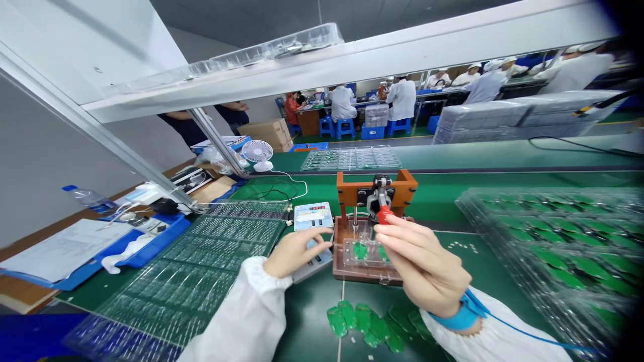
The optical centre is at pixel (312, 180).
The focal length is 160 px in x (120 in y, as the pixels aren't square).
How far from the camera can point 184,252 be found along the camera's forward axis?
485 mm

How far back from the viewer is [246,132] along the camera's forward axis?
6.855ft

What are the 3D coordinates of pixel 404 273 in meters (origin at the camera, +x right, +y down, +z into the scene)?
(0.091, 0.122, 0.156)

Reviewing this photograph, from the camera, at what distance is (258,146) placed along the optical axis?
2.650 feet

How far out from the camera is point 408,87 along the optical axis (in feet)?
8.271

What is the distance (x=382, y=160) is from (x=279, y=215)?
63.5 centimetres

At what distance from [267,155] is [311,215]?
564 millimetres

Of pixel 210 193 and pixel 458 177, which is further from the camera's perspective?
pixel 210 193

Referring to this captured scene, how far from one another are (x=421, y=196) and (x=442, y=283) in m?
0.531

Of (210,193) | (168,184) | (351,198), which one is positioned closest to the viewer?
(351,198)

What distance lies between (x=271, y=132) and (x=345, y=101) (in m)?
1.925

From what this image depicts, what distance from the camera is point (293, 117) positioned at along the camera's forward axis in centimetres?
396.7

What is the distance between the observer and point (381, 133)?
10.410 ft

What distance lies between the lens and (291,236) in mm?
301

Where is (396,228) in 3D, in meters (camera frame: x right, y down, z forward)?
(0.080, 0.061, 0.151)

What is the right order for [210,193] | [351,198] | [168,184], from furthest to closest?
[210,193] > [168,184] > [351,198]

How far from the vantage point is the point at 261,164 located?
94.4 cm

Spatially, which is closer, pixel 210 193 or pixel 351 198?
pixel 351 198

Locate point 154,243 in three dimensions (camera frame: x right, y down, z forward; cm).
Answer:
(-50.2, 26.3, 49.9)

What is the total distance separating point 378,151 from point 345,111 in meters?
2.656

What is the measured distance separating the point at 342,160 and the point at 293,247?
27.95 inches

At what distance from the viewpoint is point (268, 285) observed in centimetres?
24.1
